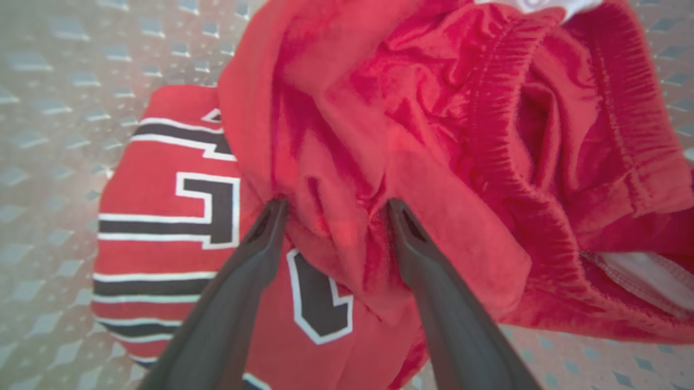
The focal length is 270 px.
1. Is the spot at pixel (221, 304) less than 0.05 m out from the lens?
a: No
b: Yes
a
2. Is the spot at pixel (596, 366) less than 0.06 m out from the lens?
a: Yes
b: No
b
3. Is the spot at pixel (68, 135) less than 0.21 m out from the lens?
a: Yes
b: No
a
